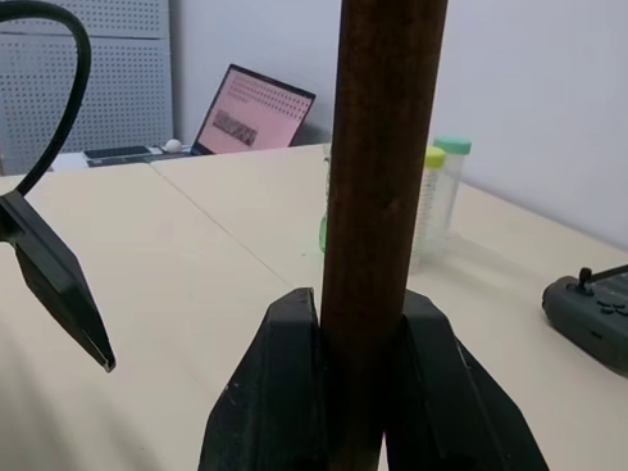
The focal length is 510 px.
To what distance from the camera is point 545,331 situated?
40.9cm

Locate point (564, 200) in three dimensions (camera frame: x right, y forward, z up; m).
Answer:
(0.311, 0.644, 0.043)

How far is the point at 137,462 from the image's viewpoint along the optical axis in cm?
24.8

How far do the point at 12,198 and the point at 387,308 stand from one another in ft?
0.56

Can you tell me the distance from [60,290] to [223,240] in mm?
332

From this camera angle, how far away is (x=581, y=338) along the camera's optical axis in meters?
0.39

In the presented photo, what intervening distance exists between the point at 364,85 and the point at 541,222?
2.063ft

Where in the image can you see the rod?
(381,207)

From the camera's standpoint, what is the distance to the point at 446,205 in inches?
19.27

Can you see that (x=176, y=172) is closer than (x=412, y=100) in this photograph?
No

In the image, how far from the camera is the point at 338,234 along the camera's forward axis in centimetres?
7.1

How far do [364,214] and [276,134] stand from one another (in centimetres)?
105.0

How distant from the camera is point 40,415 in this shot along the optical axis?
0.27m

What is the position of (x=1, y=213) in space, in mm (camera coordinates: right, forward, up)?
(-117, 183, 8)

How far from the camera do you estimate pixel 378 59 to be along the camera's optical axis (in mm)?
64

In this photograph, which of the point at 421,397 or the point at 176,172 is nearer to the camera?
the point at 421,397

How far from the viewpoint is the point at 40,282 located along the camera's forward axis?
16.5cm

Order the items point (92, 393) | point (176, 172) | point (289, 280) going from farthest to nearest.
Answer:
point (176, 172), point (289, 280), point (92, 393)
